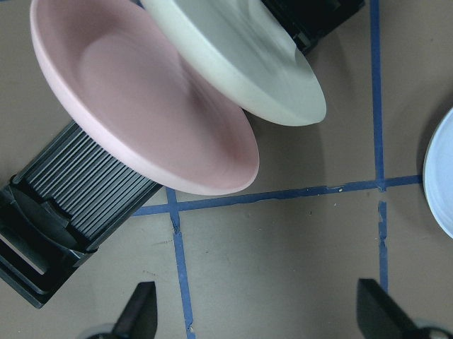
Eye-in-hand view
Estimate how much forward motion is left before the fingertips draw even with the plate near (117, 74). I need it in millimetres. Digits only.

91

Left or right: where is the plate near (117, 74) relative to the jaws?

left

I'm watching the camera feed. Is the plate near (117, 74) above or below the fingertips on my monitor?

above

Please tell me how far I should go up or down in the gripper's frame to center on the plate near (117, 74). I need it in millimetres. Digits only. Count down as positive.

-119

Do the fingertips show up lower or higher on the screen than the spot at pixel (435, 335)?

higher

